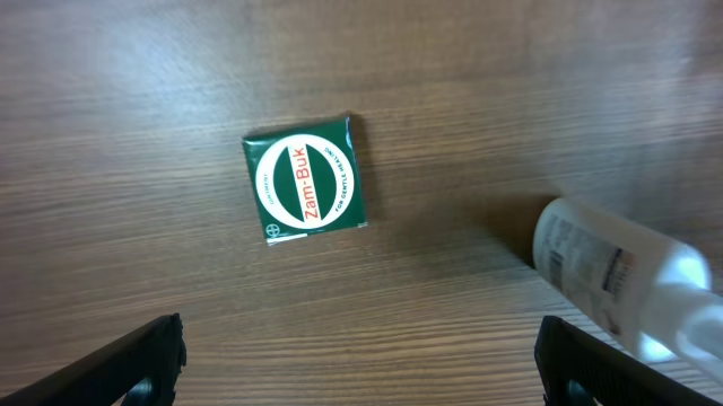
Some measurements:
**Quick one: fingertip distance to the bottle, in m? Just the number.**
0.15

**After a 0.08 meters push forward along its pointing axis, is the end effector still shy of the dark green box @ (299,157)?**
yes

**What lateral correction lines the TCP up with the dark green box, in m?**
0.04 to the left

